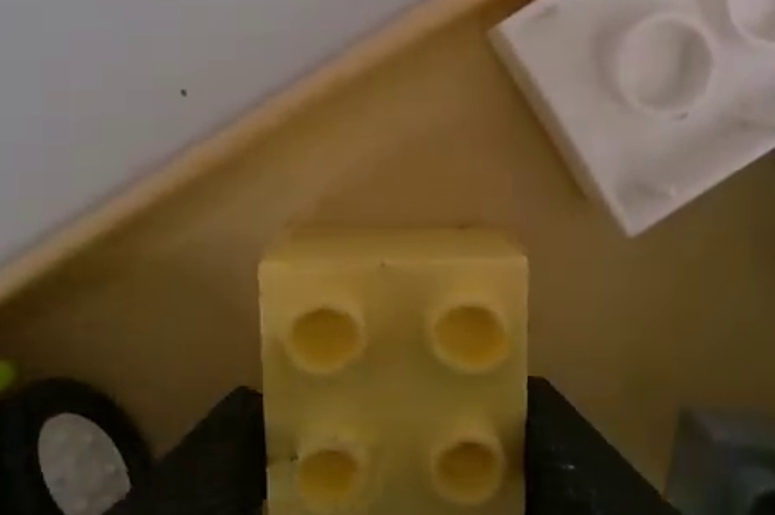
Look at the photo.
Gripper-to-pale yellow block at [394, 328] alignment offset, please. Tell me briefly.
Approximately 0.000m right and 0.022m up.
